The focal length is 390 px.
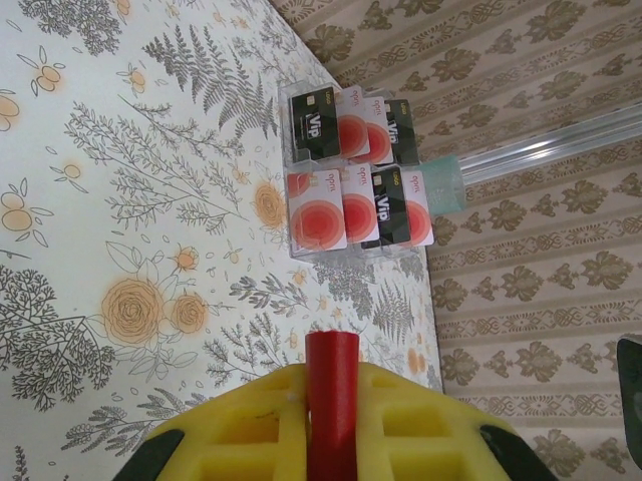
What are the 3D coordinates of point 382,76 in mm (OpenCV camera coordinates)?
(91, -258, 609)

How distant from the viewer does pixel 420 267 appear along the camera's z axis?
29.16 inches

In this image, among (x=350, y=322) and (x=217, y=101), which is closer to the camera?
(x=217, y=101)

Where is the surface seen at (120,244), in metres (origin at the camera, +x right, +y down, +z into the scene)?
(-0.126, 0.002, 0.240)

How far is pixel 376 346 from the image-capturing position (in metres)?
0.509

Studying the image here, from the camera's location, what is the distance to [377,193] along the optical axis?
42.9 cm

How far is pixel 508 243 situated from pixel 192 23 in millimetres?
667

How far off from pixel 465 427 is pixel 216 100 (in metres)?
0.345

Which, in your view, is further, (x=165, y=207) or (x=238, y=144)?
(x=238, y=144)

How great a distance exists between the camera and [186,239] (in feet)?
0.931

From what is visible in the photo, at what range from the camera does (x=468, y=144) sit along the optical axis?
78.4 cm

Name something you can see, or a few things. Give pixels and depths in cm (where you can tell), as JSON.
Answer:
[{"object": "credit cards", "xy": [319, 210], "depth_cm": 39.9}, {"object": "clear plastic rack", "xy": [302, 252]}]

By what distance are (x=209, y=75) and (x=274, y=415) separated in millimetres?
341

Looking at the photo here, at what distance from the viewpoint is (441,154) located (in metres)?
0.811

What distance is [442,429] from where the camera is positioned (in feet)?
0.226

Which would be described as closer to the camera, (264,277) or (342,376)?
(342,376)

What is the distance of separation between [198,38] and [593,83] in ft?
2.070

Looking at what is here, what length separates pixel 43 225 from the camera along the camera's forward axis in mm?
205
